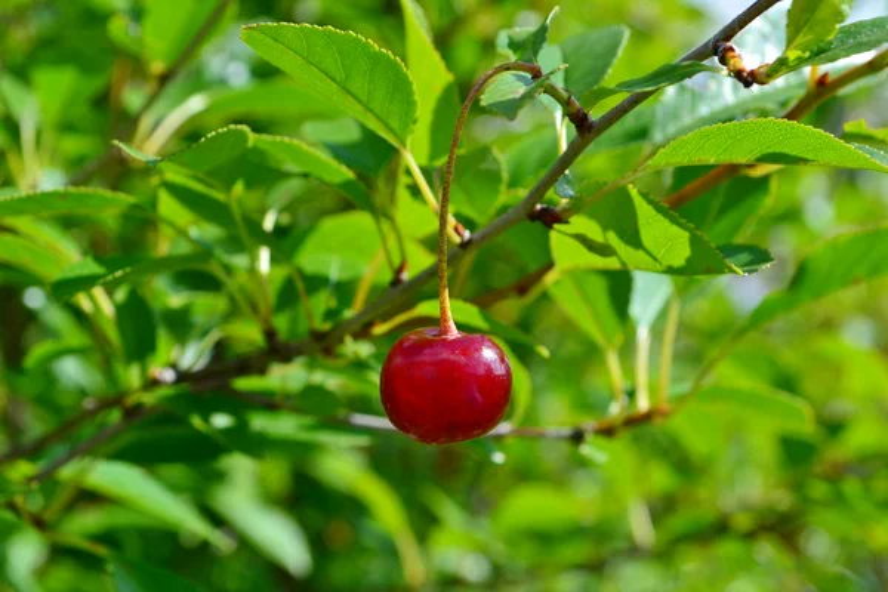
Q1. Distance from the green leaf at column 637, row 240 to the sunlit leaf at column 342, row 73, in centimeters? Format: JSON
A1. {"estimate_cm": 5.2}

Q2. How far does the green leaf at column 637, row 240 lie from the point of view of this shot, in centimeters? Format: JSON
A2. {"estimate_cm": 23.2}

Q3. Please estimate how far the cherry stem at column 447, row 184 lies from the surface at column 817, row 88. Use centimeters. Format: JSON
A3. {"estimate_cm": 7.9}

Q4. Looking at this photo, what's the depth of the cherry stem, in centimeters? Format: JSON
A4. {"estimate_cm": 21.6}

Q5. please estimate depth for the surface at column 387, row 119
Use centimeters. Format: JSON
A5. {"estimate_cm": 24.0}

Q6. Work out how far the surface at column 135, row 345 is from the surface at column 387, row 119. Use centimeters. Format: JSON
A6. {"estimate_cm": 9.2}

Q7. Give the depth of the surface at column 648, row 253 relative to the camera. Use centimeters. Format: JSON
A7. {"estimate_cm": 23.2}

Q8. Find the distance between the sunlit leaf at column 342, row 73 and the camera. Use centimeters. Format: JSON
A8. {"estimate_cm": 22.8}

